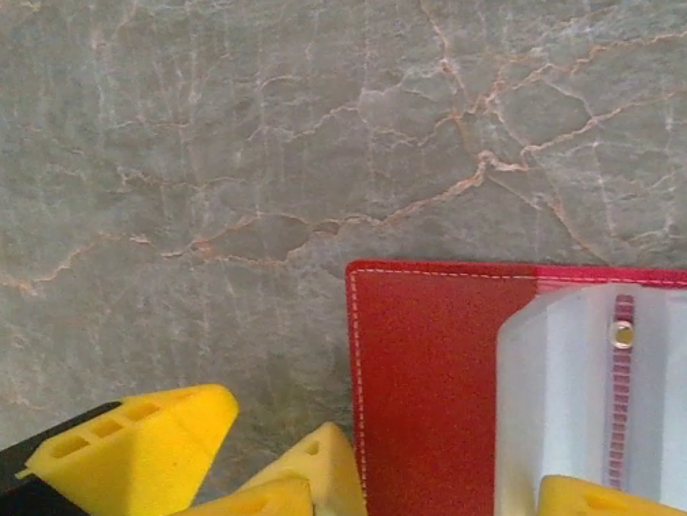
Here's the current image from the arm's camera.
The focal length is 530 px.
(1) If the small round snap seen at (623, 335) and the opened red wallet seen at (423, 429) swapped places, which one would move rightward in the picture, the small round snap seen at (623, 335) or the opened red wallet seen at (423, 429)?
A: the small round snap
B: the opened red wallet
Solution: B
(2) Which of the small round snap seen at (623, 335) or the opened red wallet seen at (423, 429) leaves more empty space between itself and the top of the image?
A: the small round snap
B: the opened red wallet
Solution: B
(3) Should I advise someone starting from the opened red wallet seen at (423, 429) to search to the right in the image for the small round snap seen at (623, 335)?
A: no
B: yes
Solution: B
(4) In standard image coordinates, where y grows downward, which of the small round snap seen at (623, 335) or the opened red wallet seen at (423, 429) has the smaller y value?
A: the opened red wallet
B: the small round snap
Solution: B
